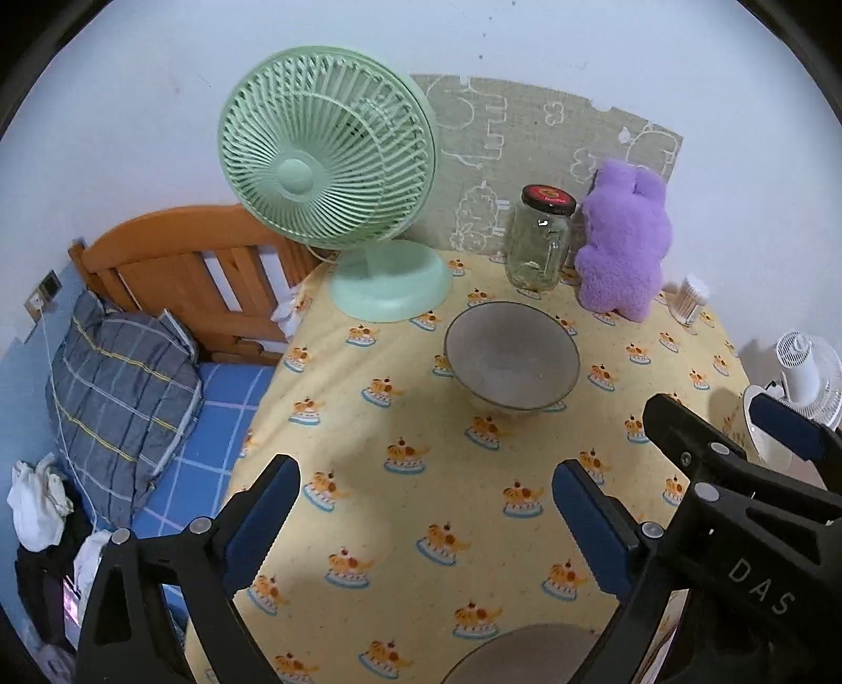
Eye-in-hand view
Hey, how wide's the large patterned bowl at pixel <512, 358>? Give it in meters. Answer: 0.129 meters.
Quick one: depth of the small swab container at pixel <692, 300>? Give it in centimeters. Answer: 37.4 centimeters.
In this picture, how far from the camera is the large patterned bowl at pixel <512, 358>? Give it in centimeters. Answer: 30.7 centimeters.
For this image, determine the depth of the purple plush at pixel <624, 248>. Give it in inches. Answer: 13.5 inches.
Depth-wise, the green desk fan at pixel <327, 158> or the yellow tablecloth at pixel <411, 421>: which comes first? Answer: The green desk fan.
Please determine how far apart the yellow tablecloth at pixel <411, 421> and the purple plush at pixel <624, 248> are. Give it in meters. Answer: 0.344 meters.
